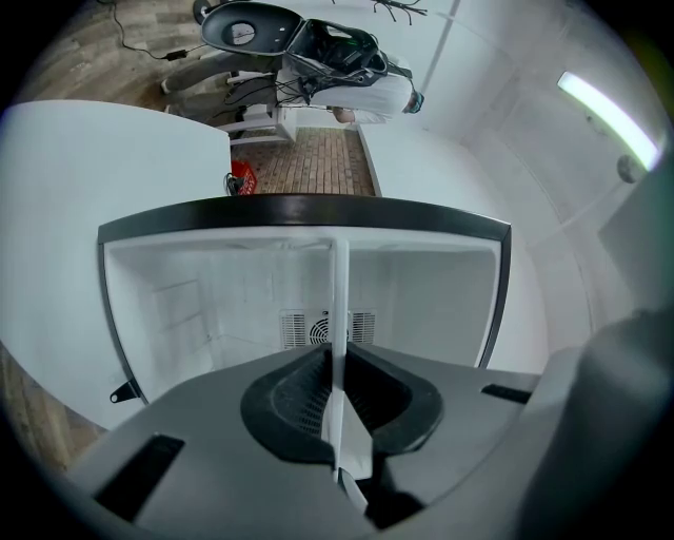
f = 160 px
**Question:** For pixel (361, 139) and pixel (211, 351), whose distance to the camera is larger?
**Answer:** pixel (361, 139)

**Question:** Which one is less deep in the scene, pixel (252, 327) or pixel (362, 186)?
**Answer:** pixel (252, 327)

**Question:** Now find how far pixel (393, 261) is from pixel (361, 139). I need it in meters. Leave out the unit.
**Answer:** 1.675

